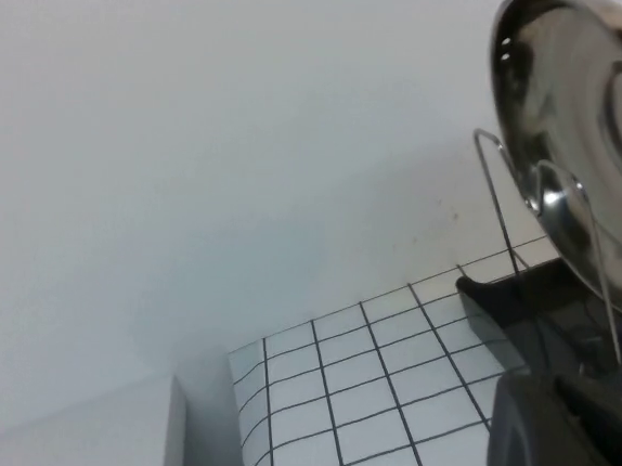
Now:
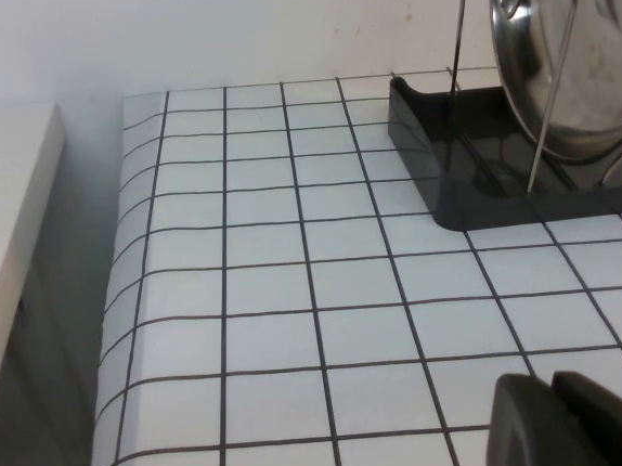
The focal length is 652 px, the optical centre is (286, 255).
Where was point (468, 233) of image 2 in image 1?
hidden
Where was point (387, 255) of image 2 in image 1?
hidden
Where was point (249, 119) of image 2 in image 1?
[340, 346]
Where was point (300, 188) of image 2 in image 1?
[403, 407]
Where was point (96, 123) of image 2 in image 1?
[209, 381]
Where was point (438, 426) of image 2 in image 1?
out of view
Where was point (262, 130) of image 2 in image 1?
[354, 355]
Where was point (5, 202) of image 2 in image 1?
out of view
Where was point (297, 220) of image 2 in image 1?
[408, 443]
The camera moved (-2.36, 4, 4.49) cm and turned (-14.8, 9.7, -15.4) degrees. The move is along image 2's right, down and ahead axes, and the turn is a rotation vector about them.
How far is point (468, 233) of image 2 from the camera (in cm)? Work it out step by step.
Match in image 1: hidden, so can't triangulate
Depth by eye ~ 41.6 cm
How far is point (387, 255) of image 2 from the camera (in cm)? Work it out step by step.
Match in image 1: hidden, so can't triangulate
Depth by eye ~ 40.3 cm
